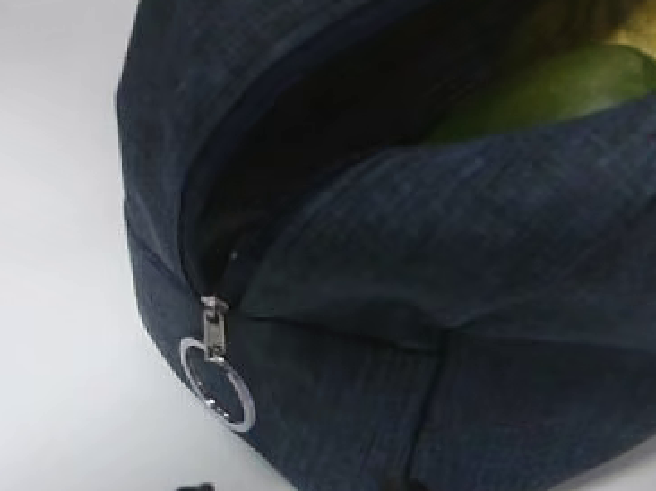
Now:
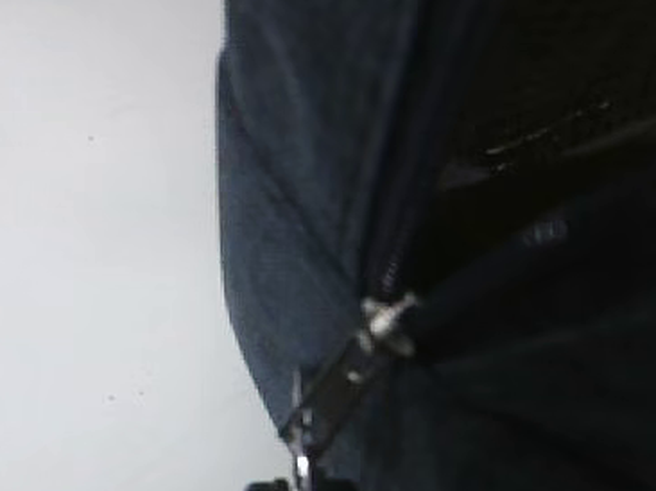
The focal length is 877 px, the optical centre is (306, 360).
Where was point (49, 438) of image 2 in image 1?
[36, 409]
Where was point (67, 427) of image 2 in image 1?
[46, 401]
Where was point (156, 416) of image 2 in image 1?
[102, 387]
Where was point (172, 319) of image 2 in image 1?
[103, 327]
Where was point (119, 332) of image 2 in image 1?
[69, 339]
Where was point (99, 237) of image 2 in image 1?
[44, 280]
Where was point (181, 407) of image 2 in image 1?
[117, 380]
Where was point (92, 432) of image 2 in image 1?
[63, 402]
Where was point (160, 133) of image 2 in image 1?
[73, 204]
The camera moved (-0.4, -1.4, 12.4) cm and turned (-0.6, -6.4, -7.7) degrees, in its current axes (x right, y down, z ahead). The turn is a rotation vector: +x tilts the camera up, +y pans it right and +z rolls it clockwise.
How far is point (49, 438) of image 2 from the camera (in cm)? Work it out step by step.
In image 1: (36, 409)
Lens distortion: small
Without the rotation = (36, 409) rotated by (0.6, 6.4, 7.7) degrees = (137, 369)
Shift in x = 137 - 49 = 88 px
Pixels from centre = 137 - 306 = -169 px
Depth = (focal length × move right - pixels from centre × move ahead) / shift = (877 × (-0.4) - (-169) × 12.4) / 88 = (-350.8 - (-2095.6)) / 88 = 1744.8 / 88 = 19.8 cm
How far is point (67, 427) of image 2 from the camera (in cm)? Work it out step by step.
In image 1: (46, 401)
Lens distortion: small
Without the rotation = (46, 401) rotated by (0.6, 6.4, 7.7) degrees = (147, 363)
Shift in x = 147 - 67 = 80 px
Pixels from centre = 147 - 306 = -159 px
Depth = (focal length × move right - pixels from centre × move ahead) / shift = (877 × (-0.4) - (-159) × 12.4) / 80 = (-350.8 - (-1971.6)) / 80 = 1620.8 / 80 = 20.3 cm
